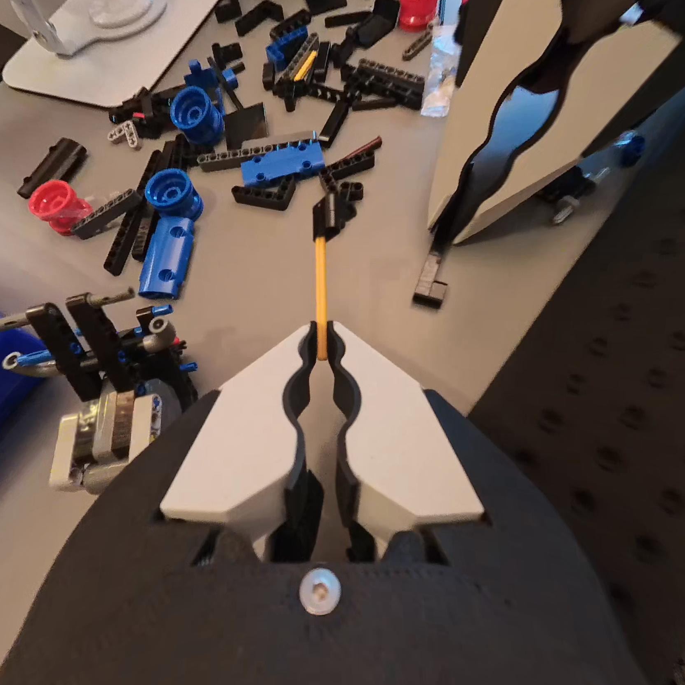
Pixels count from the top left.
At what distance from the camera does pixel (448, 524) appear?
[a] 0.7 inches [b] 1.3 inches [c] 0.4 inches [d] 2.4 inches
d
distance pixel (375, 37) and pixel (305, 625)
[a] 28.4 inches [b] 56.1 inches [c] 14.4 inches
c
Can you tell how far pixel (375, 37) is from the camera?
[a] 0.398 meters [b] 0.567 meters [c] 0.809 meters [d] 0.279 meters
d
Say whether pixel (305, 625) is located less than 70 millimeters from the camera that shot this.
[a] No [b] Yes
b
